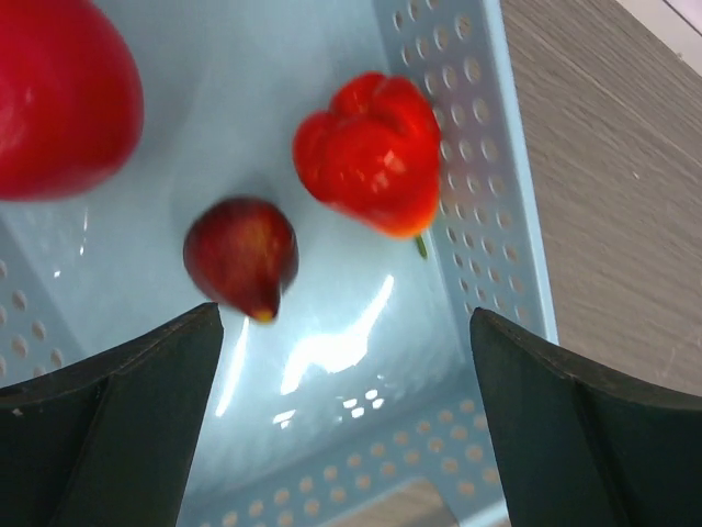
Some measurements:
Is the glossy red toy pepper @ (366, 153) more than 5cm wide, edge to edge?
Yes.

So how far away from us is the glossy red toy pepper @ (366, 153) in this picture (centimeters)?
17.1cm.

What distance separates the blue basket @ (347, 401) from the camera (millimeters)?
254mm.

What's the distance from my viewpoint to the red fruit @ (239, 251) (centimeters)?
17.5cm.

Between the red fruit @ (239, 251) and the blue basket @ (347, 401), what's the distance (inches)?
4.9in.

